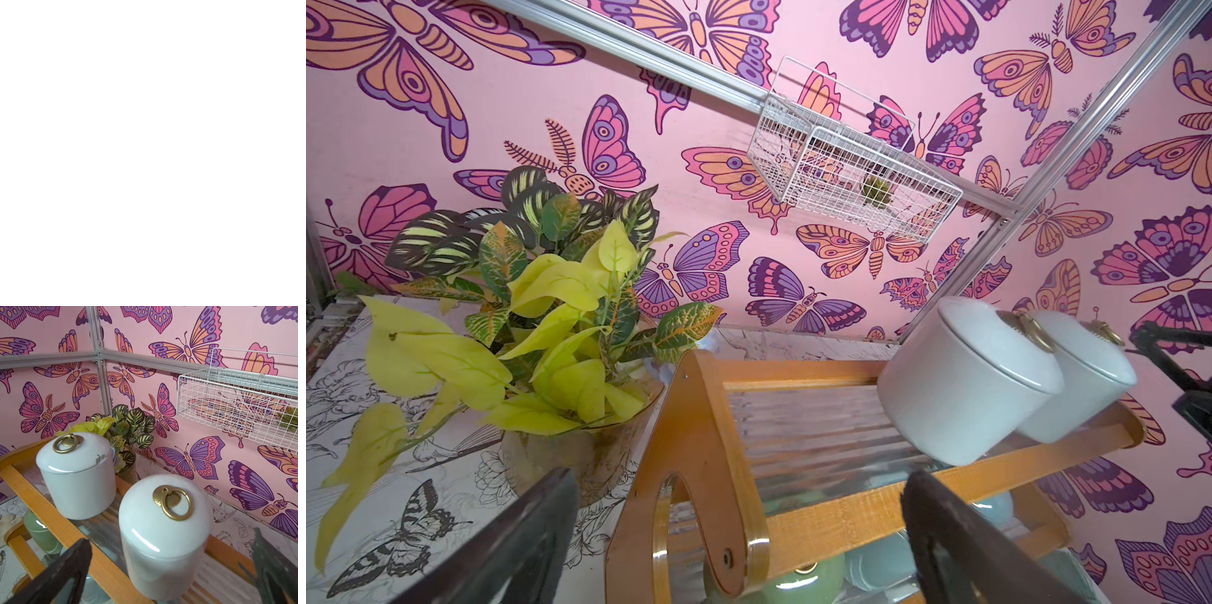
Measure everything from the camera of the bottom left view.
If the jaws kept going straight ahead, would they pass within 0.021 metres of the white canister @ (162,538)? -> Yes.
